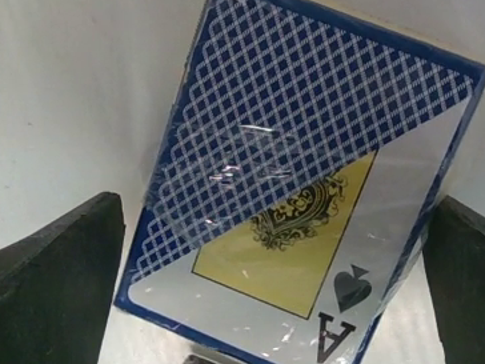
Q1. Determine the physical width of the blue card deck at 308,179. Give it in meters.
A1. approx. 0.065 meters

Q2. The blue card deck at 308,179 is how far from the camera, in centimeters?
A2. approx. 13.3 centimeters

